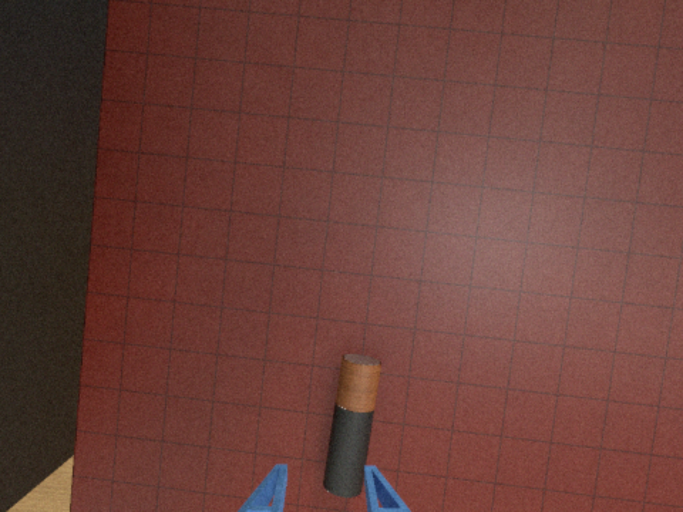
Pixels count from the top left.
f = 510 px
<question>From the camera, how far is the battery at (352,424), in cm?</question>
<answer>25.9 centimeters</answer>
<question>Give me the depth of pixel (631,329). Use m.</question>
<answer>0.276 meters</answer>
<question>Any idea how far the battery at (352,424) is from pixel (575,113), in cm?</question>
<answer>19.7 centimeters</answer>
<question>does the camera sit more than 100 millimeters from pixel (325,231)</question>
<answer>yes</answer>
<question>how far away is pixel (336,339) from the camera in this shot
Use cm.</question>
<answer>27.8 centimeters</answer>
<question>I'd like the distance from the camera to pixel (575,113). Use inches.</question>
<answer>10.6 inches</answer>
